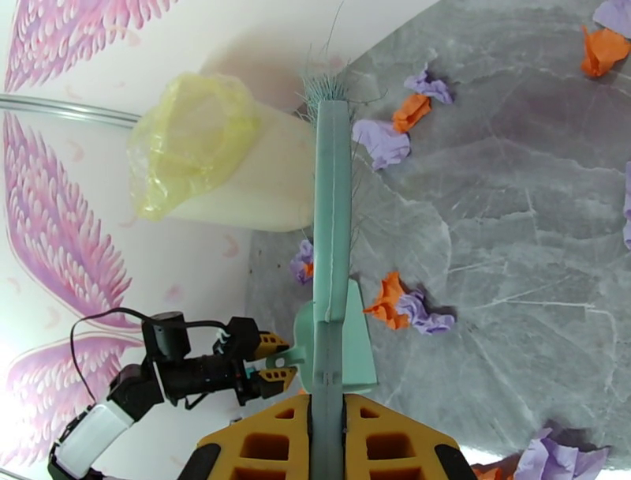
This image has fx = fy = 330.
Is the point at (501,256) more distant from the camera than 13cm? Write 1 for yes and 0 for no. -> 1
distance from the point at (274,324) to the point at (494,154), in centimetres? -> ~48.8cm
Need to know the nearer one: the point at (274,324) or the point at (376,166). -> The point at (376,166), it seems.
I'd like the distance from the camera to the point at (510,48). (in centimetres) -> Maybe 26.0cm.
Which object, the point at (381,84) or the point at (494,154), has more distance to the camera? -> The point at (381,84) is farther.
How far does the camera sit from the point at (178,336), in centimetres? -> 41.8cm.
